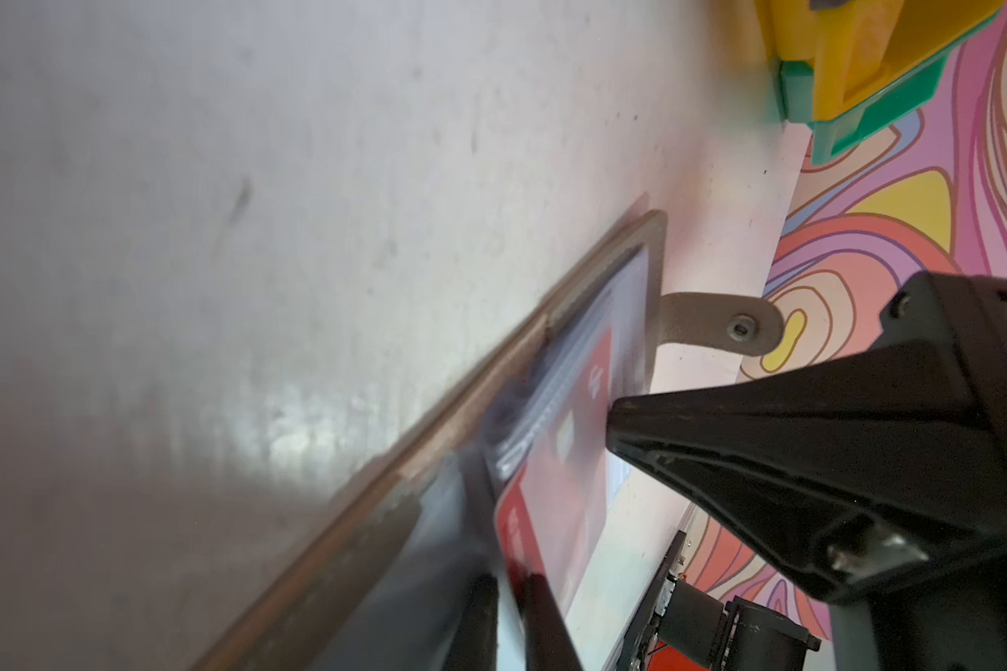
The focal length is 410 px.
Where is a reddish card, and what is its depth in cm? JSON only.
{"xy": [532, 521], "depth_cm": 9.2}
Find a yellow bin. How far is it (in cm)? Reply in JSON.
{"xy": [846, 47], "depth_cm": 14.4}
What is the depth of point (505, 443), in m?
0.077
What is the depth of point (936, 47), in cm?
18.2
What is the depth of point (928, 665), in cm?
9.8
